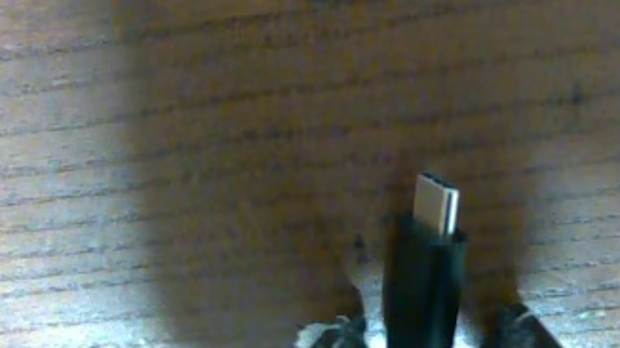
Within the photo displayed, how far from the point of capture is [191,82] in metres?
0.09

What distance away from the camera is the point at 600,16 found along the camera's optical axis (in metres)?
0.08

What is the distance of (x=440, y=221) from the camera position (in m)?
0.09

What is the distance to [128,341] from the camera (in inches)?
3.93

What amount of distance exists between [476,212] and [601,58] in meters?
0.03

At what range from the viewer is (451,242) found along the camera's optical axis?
0.280 feet

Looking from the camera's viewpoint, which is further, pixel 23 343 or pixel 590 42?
pixel 23 343

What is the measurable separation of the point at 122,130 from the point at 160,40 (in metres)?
0.01

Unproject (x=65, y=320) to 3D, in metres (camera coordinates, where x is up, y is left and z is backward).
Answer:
(-0.022, 0.036, -0.099)

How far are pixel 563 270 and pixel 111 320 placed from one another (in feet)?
0.23

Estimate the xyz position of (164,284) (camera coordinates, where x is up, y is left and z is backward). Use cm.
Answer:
(-1.6, 2.1, -9.6)

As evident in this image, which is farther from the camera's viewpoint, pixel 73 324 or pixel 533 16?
pixel 73 324

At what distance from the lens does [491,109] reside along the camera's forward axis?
8.4cm

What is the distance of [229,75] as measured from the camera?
8.5cm

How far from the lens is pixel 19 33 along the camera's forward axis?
0.281ft

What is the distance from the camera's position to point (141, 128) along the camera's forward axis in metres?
0.09

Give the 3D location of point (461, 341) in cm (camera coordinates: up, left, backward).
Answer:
(-2.6, -2.4, -9.6)
